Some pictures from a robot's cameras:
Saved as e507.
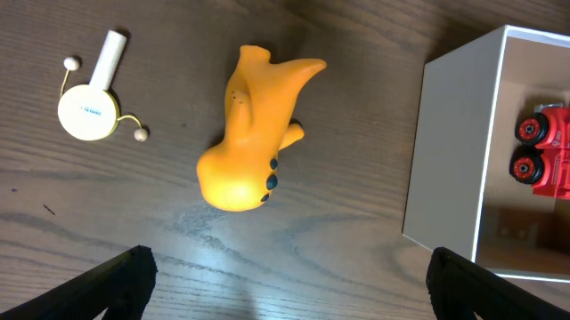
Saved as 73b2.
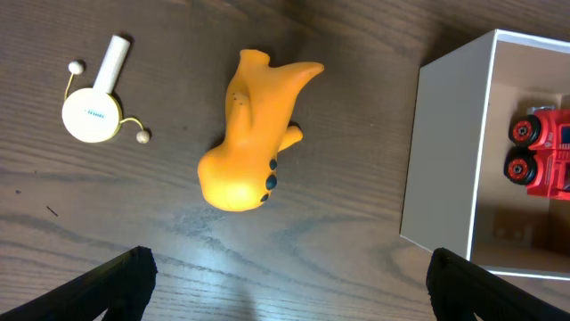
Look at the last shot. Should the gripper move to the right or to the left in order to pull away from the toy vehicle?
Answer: left
